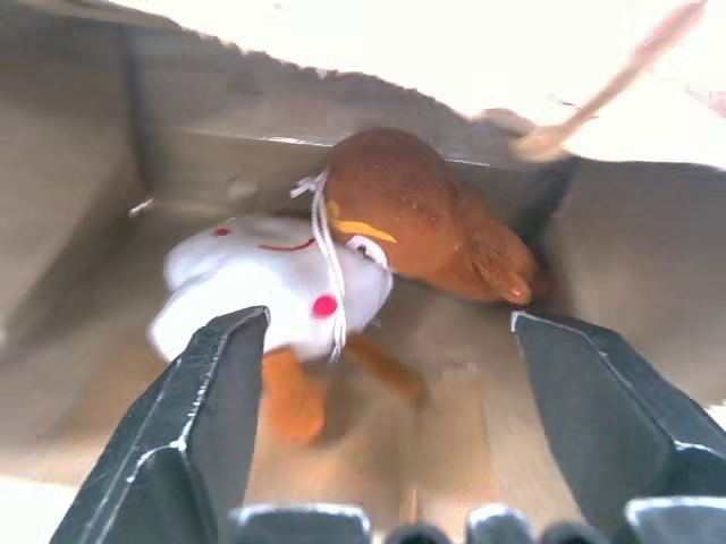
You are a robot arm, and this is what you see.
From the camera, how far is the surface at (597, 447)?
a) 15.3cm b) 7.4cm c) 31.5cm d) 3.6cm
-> b
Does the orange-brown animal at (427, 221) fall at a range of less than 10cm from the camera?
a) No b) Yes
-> a
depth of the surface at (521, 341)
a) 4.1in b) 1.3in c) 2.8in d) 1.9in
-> a
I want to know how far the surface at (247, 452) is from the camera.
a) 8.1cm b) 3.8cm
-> a
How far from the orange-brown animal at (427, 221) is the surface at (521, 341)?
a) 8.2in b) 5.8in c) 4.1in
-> c
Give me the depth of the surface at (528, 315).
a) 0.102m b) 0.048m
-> a
